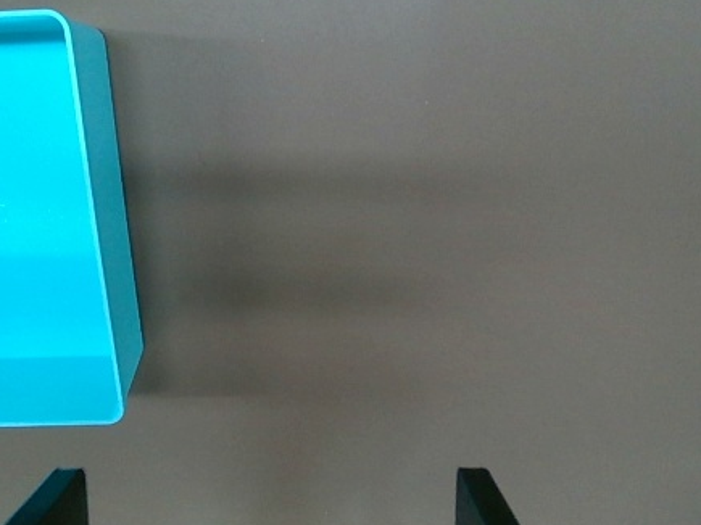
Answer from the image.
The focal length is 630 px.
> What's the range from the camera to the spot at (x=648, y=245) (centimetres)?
58.8 centimetres, roughly.
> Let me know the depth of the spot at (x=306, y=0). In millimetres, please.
Approximately 494 millimetres.
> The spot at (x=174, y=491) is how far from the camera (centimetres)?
Roughly 65.8 centimetres.
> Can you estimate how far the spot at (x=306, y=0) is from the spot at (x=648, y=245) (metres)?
It comes to 0.377 metres.
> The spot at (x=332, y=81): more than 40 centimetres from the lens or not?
yep
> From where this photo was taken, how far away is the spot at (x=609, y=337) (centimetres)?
Looks like 62.1 centimetres.
